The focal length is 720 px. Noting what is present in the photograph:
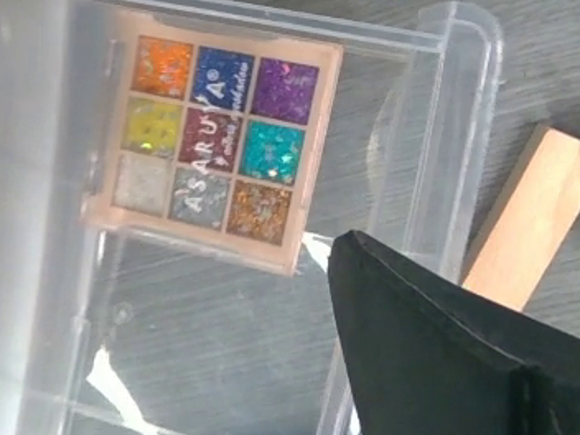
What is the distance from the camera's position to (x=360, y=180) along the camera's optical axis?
0.302 meters

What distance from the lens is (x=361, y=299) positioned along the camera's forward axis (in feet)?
0.442

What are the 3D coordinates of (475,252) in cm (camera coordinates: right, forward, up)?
(7.0, 29.6, -1.3)

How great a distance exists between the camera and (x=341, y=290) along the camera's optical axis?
5.84 inches

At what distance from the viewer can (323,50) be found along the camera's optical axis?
0.209 meters

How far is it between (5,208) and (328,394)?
0.509ft

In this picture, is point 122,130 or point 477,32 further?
point 122,130

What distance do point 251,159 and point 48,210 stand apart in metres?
0.073

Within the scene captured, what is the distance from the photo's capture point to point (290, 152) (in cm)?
21.9

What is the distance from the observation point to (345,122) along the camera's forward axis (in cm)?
29.6

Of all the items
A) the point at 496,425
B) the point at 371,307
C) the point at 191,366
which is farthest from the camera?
the point at 191,366

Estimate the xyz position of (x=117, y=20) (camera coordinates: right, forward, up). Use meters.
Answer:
(-0.054, 0.214, 0.062)

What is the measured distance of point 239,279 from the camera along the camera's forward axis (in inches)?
12.46

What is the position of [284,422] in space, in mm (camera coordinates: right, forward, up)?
(-4, 332, -91)

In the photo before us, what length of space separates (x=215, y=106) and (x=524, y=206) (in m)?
0.133

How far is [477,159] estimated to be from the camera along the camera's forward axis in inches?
6.80

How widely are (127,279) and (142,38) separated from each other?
0.138m

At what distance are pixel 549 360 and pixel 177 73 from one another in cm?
15.4

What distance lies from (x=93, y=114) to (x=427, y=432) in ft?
0.511

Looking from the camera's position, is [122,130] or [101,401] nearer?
[122,130]

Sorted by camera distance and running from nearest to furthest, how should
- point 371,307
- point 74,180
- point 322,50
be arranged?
point 371,307 < point 322,50 < point 74,180

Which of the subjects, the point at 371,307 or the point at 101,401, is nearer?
the point at 371,307

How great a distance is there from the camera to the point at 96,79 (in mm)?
220
